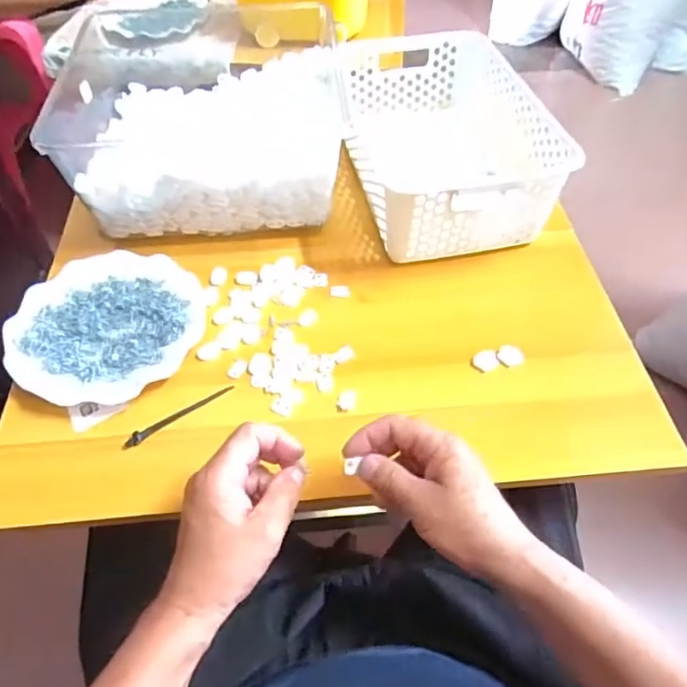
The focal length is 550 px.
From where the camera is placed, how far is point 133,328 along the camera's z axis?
0.546 meters

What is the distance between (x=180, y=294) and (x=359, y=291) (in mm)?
185

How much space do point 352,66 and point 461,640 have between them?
0.660 meters

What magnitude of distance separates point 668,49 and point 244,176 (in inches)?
73.86

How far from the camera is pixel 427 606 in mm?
451

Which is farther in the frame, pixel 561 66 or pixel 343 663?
pixel 561 66

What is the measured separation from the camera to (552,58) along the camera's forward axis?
2009mm

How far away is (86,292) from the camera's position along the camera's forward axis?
0.571 metres

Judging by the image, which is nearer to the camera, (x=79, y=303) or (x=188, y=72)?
(x=79, y=303)

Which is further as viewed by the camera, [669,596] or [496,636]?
[669,596]

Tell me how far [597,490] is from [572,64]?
1596 mm

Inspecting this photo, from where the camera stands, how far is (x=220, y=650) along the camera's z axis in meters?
0.417

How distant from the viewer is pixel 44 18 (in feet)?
3.336

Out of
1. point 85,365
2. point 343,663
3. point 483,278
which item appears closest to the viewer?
point 343,663

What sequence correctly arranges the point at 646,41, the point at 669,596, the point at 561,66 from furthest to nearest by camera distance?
the point at 561,66 → the point at 646,41 → the point at 669,596

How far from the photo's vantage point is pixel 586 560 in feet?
3.752

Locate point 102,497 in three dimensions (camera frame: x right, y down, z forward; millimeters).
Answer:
(-212, 136, 486)

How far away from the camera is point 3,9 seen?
1.015m

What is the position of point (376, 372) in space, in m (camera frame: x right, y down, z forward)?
(0.032, 0.028, 0.532)

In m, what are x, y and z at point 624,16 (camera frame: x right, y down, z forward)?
(0.850, -0.990, 1.674)

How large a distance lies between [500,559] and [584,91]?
6.993ft

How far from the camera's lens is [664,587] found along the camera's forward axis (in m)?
1.035

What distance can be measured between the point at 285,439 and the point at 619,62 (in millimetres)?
1888
